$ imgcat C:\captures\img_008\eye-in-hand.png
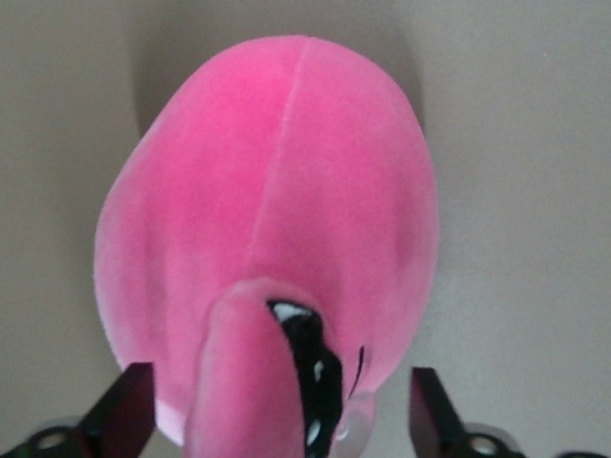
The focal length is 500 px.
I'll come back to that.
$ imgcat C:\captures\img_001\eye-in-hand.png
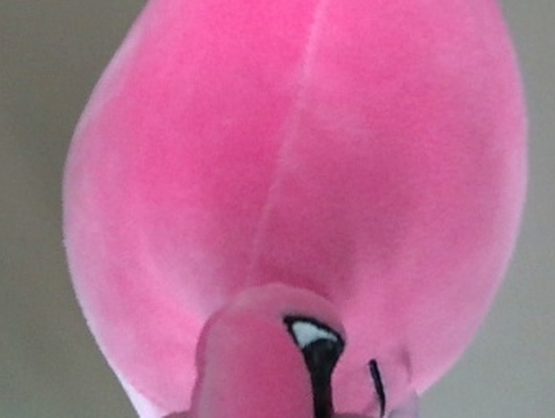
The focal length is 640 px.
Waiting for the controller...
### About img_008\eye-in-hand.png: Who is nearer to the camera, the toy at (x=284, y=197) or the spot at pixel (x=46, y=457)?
The spot at pixel (x=46, y=457)

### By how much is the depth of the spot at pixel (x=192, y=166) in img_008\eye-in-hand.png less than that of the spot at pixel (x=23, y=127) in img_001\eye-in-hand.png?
30.1cm

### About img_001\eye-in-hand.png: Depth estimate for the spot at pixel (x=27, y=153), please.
46.6cm

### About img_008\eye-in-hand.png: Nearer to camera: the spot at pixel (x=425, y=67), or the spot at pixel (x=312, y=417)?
The spot at pixel (x=312, y=417)

